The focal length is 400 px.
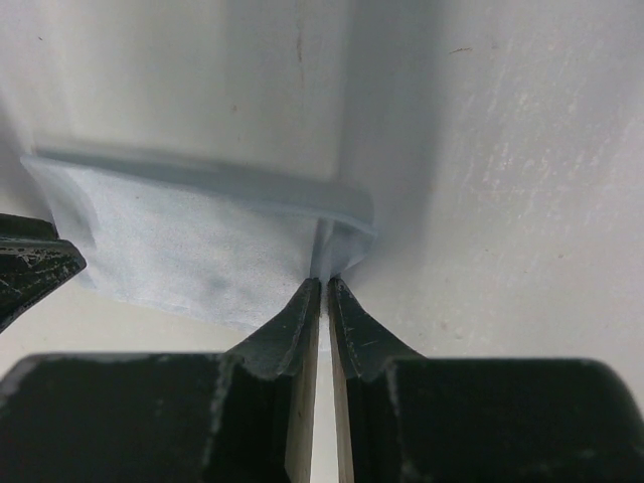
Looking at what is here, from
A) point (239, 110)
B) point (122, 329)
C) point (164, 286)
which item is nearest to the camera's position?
point (239, 110)

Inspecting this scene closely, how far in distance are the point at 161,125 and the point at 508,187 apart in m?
0.118

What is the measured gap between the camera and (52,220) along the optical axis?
0.173 metres

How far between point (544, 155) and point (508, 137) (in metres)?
0.012

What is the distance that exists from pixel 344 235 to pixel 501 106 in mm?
63

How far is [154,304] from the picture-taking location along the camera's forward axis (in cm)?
18.2

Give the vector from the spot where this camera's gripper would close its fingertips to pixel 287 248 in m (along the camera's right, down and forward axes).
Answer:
(-0.014, -0.015, -0.001)

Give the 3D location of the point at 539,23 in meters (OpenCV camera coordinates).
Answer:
(0.054, -0.056, 0.099)

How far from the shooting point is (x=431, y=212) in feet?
0.426

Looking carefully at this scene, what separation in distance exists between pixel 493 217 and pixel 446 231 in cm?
1.5

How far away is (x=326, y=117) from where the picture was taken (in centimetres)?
12.3

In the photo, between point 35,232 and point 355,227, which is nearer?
point 355,227

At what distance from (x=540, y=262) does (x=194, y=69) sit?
12.9 cm

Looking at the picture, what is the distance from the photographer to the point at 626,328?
0.133 meters

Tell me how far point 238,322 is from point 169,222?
0.053 m

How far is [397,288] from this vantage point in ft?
0.481

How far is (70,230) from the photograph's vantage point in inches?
6.72

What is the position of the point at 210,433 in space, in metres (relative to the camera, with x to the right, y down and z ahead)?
(-0.010, 0.017, 0.034)

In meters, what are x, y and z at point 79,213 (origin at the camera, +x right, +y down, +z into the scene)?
(-0.104, -0.013, 0.164)

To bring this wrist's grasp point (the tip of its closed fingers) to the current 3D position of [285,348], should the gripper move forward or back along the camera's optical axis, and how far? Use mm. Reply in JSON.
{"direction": "back", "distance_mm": 66}

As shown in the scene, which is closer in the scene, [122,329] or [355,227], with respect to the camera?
[355,227]

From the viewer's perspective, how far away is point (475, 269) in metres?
0.136

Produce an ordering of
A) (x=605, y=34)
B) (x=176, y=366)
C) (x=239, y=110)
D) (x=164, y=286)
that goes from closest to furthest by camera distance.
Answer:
(x=176, y=366) < (x=605, y=34) < (x=239, y=110) < (x=164, y=286)

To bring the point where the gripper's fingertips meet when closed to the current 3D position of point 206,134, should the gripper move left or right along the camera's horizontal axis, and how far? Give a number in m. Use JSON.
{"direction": "left", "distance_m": 0.040}

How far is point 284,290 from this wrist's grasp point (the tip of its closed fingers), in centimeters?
1.9

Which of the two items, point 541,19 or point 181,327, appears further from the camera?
point 181,327

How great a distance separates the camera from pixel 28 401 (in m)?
0.032
